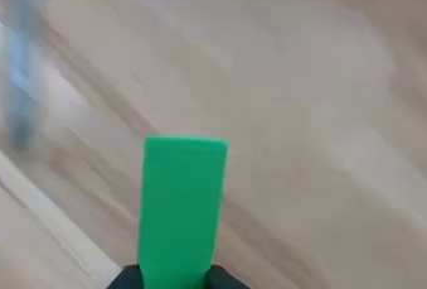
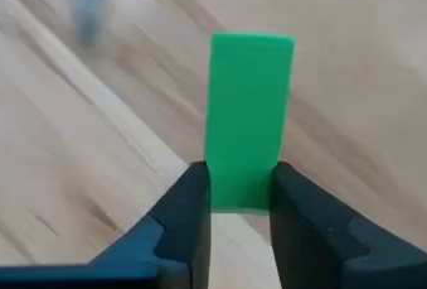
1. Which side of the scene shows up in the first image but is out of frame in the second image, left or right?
right
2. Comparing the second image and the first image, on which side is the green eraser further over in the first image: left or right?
left
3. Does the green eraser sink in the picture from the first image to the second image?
no
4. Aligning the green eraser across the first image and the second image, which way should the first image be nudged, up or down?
up
